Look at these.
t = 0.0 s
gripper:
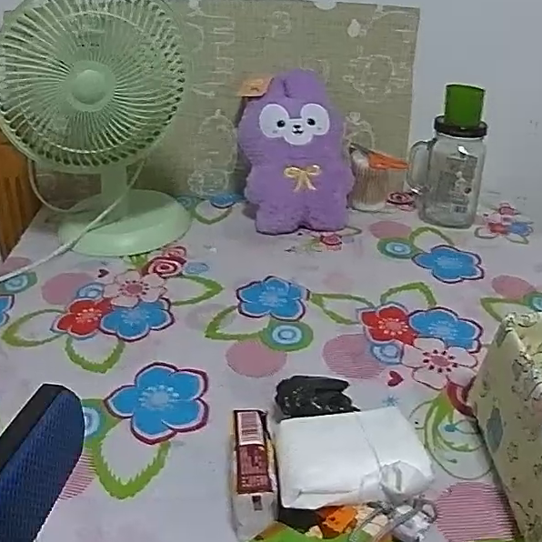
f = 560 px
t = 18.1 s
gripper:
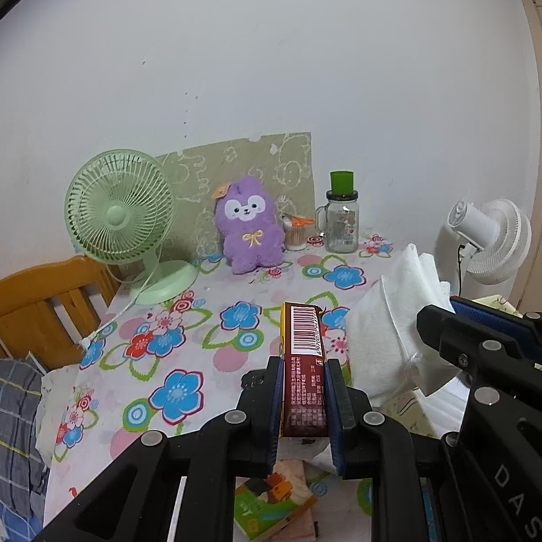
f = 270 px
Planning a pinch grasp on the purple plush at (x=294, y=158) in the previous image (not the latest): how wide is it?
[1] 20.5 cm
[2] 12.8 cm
[2] 12.8 cm
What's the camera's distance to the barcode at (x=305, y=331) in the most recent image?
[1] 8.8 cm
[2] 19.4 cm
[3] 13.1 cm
[3] 13.1 cm
